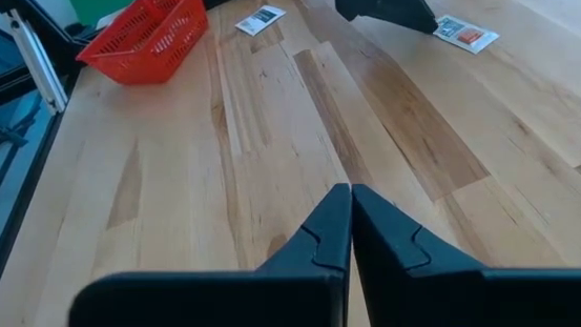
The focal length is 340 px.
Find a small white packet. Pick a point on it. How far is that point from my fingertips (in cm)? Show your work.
Where the fingertips would meet: pixel (355, 197), depth ≈ 10.9 cm
Small white packet: pixel (269, 13), depth ≈ 46.8 cm
Ahead = object depth − fingertip depth = 46.8 − 10.9 = 35.9 cm
Right of the fingertips ≈ -8.3 cm
Down from the fingertips ≈ -19.2 cm
Distance = √(ahead² + right² + down²) = √(35.9² + (-8.3)² + (-19.2)²) = 41.5 cm
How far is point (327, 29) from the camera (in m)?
0.399
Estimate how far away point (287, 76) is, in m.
0.364
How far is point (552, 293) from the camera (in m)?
0.036
